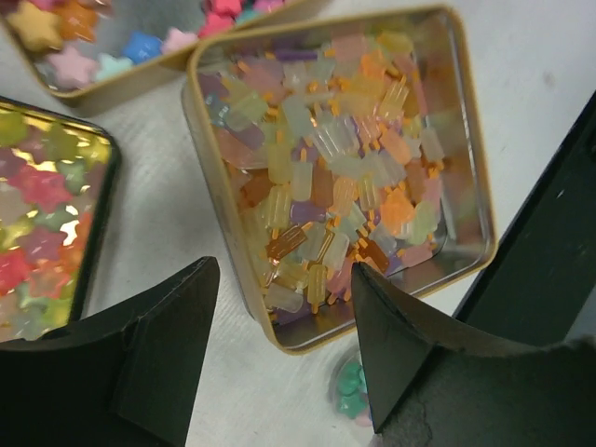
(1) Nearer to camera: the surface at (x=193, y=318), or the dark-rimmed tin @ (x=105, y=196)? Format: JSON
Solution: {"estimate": "surface at (x=193, y=318)"}
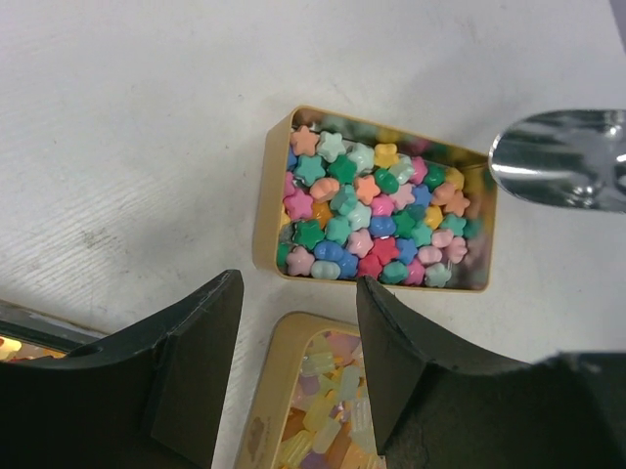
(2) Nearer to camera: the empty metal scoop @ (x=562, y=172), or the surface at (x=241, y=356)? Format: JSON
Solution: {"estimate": "empty metal scoop @ (x=562, y=172)"}
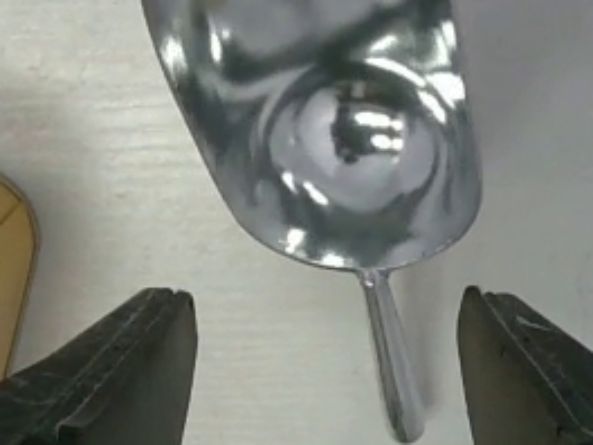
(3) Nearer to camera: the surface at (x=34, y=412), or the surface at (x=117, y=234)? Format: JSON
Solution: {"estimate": "surface at (x=34, y=412)"}
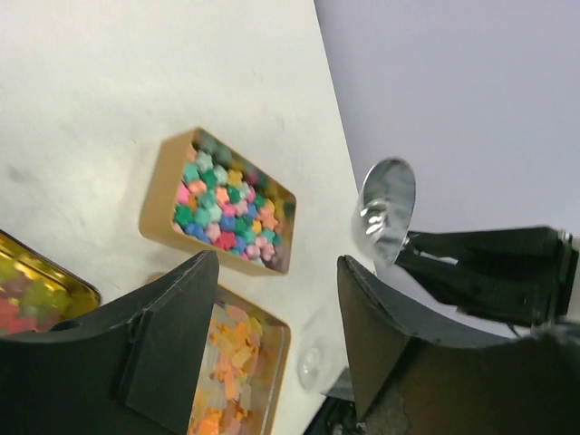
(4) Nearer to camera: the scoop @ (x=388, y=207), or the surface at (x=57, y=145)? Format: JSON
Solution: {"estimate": "scoop @ (x=388, y=207)"}
